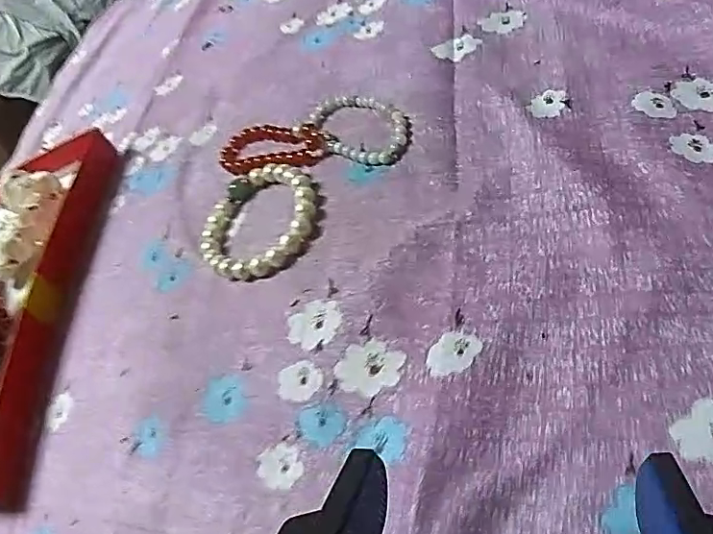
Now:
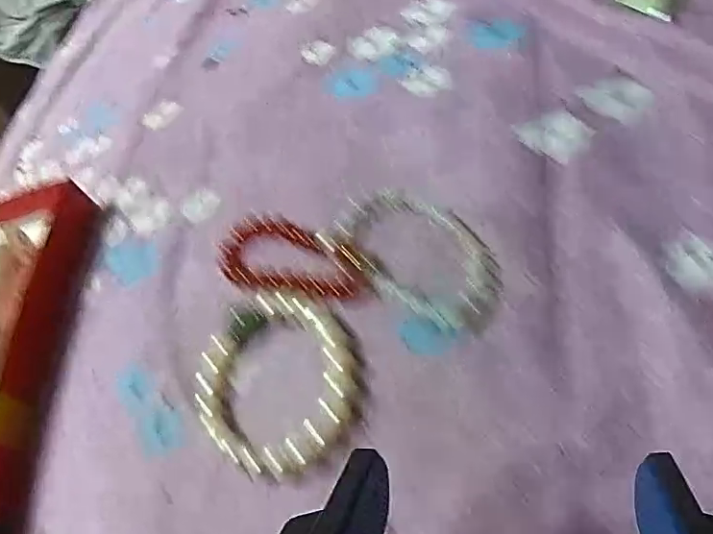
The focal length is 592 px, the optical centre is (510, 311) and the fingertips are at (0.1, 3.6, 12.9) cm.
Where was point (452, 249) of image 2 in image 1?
[386, 122]
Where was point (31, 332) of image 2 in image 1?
[63, 241]
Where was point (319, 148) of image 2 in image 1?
[294, 82]
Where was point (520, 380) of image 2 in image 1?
[426, 186]
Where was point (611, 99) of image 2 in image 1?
[499, 22]
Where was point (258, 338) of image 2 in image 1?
[248, 200]
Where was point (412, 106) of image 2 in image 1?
[360, 46]
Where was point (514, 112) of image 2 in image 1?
[432, 39]
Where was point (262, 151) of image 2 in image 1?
[251, 92]
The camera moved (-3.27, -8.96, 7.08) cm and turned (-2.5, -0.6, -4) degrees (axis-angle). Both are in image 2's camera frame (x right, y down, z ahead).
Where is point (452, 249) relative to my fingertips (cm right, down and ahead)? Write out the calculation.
Match in image 1: (386, 122)
Lens distortion: too large to triangulate
Estimated depth ≈ 20.9 cm
Right of the camera = (x - centre x) × depth / focal length = (452 - 510) × 20.9 / 592 = -2.0 cm
Down from the camera = (y - centre y) × depth / focal length = (249 - 311) × 20.9 / 592 = -2.2 cm
Offset = (right, down, depth) - fingertips = (-2.0, -2.2, 20.9) - (0.1, 3.6, 12.9) = (-2.1, -5.8, 8.0) cm
Would closing now pinch that exact spot? no
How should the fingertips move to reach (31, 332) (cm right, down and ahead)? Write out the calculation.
Match in image 1: (63, 241)
Lens distortion: too large to triangulate
Estimated depth ≈ 22.7 cm
Right of the camera ≈ -24.3 cm
Down from the camera ≈ 1.1 cm
Offset = (right, down, depth) - fingertips = (-24.3, 1.1, 22.7) - (0.1, 3.6, 12.9) = (-24.4, -2.5, 9.8) cm
Would closing now pinch that exact spot? no
